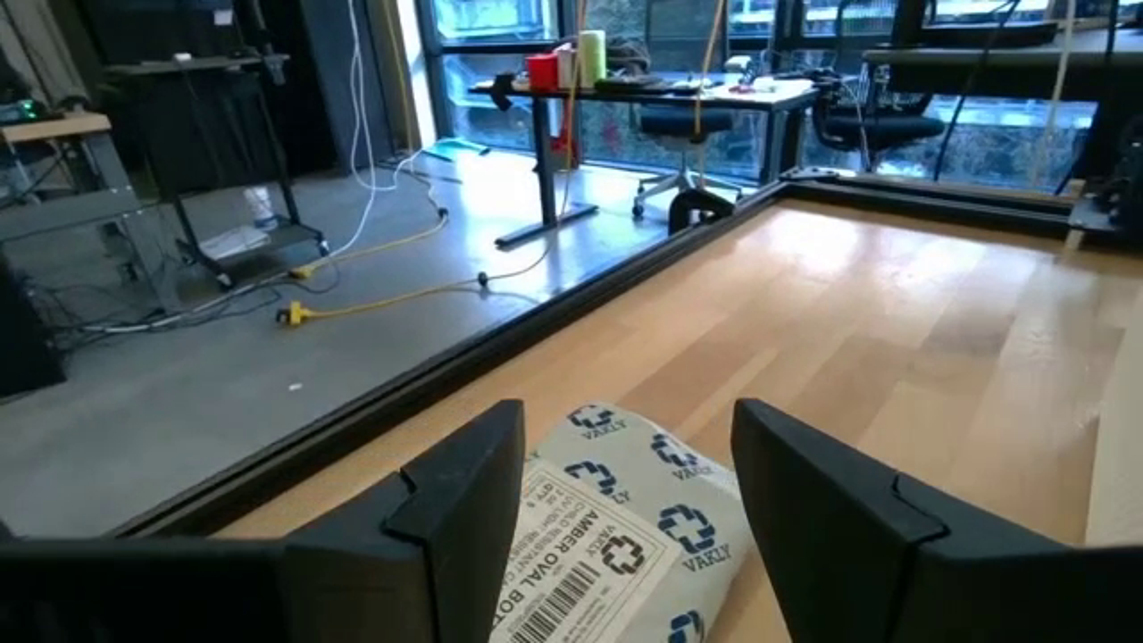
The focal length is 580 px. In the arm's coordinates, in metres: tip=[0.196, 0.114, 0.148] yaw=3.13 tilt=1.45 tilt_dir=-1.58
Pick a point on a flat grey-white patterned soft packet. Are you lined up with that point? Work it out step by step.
Flat grey-white patterned soft packet: at (617, 538)
Where the gripper would land if lowered vertically: below the image
Gap right in the image: about 0.003 m
Gap up in the image: about 0.089 m
Image right, in the arm's axes = (cos(yaw), sin(yaw)) = (cos(3.13), sin(3.13)) = (-1.000, 0.012)
Image up, in the arm's axes = (-sin(yaw), cos(yaw)) = (-0.012, -1.000)
Move = gap right * image right + gap up * image up = 0.003 * (-1.000, 0.012) + 0.089 * (-0.012, -1.000) = (-0.004, -0.089) m
Goal = tip + move = (0.196, 0.114) + (-0.004, -0.089) = (0.192, 0.025) m
Distance to move = sqrt((-0.004)^2 + (-0.089)^2) = 0.089 m
Lined up (within 0.02 m)? 0.089 >= 0.02, so no
